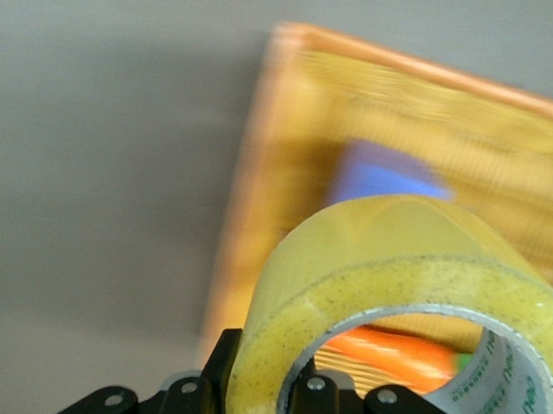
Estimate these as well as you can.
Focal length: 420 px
<question>What is the direct line distance between the surface at (184, 83) and the surface at (451, 197) in cm? Round it.</question>
<answer>23 centimeters</answer>
<question>Need depth of the surface at (323, 375) from the camera. Report lengths in cm. Round it.</question>
<answer>12 centimeters</answer>
<question>How far is the surface at (235, 402) from me, looking through this camera in cm? Round it.</question>
<answer>12 centimeters</answer>
<question>So how far away from us is the surface at (41, 356) in this picture in cm? Round it.</question>
<answer>43 centimeters</answer>
<question>If you stretched a string from the surface at (537, 262) straight to the surface at (235, 402), how long would it be in cm? Round it.</question>
<answer>31 centimeters</answer>
<question>Where along the depth axis is the surface at (537, 262), counting from the camera in cm? Round it.</question>
<answer>34 centimeters</answer>
<question>How far is the surface at (323, 375) located from the surface at (41, 356) in cm? Round it.</question>
<answer>41 centimeters</answer>
<question>Measured from the camera, is the surface at (451, 197) farther than the surface at (549, 324)?</question>
<answer>yes</answer>
